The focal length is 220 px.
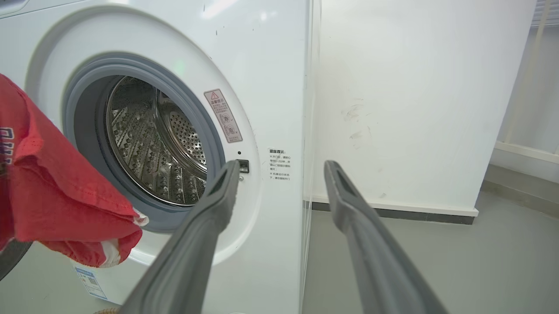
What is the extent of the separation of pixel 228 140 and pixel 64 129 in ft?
1.12

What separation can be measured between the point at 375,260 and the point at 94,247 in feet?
1.05

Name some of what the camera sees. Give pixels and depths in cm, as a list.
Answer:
- white wall (415,108): 77.7 cm

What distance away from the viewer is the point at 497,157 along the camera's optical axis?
1.20 m

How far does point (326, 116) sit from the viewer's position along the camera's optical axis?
86.6 cm

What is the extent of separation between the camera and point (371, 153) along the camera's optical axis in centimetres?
87.0

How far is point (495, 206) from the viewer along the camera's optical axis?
0.97m

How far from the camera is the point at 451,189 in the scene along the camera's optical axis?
2.746 ft

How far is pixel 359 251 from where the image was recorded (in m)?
0.07

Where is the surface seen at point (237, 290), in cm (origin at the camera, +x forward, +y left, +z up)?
(42.8, 8.1, -27.2)

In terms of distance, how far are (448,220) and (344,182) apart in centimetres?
107.5

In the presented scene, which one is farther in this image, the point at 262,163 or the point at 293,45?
the point at 262,163

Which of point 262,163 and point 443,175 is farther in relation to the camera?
point 443,175

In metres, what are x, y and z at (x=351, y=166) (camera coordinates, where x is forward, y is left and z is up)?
(0.908, -0.310, -0.048)

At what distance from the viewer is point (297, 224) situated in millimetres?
339

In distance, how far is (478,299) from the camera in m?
0.59

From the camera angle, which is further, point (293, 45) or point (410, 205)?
point (410, 205)

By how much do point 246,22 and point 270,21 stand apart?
0.03m
